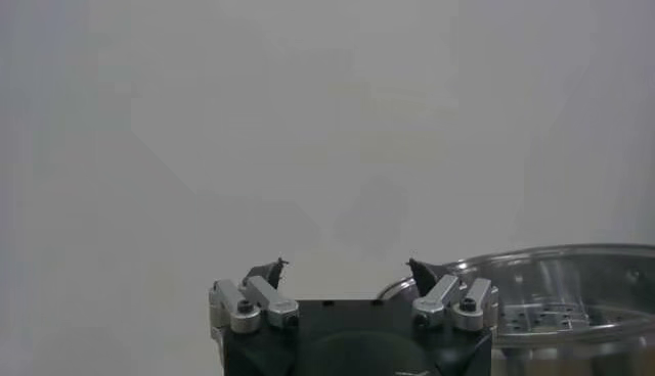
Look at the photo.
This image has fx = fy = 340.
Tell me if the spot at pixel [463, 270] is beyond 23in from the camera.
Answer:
no
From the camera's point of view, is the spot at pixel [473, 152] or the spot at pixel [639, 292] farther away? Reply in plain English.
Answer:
Comparing the spot at pixel [639, 292] with the spot at pixel [473, 152], the object at greater depth is the spot at pixel [473, 152].
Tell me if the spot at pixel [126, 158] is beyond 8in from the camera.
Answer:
yes
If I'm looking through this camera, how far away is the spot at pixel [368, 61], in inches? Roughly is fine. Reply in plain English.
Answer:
The spot at pixel [368, 61] is at a depth of 18in.
